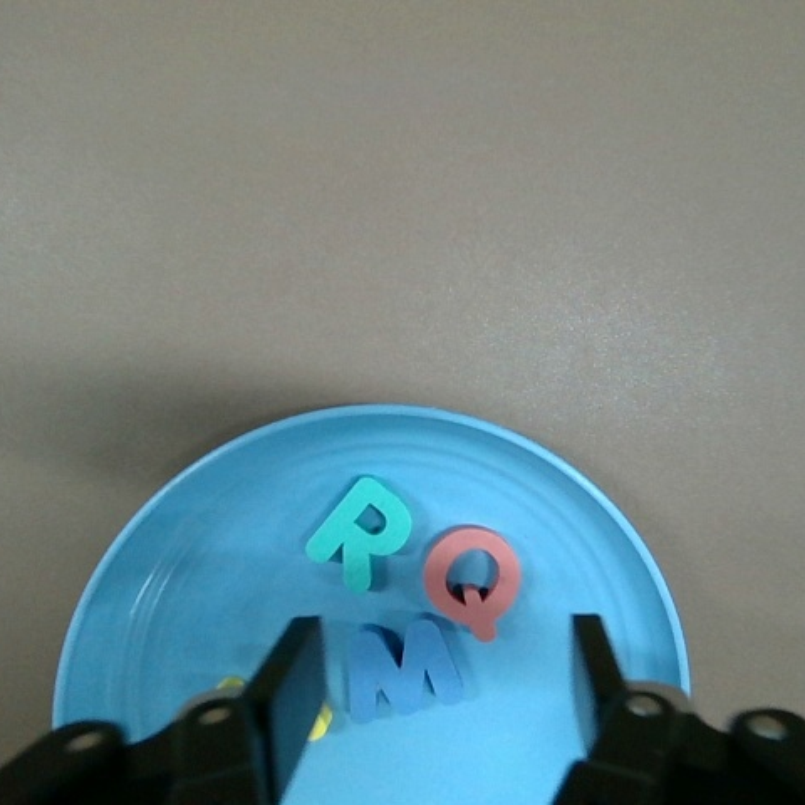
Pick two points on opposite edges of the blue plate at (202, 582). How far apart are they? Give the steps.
Physical size ~ 18.2 cm
Edges: (79, 605), (673, 605)
Size in the image = 673 - 79 = 594 px
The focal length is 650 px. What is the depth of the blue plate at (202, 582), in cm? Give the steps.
Depth = focal length * physical size / size in the image = 650 * 18.2 / 594 = 19.9 cm
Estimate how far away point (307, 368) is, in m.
0.220
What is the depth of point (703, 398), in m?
0.233
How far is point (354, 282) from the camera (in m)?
0.221
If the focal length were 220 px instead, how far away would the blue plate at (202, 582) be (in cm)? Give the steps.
Depth = focal length * physical size / size in the image = 220 * 18.2 / 594 = 6.7 cm
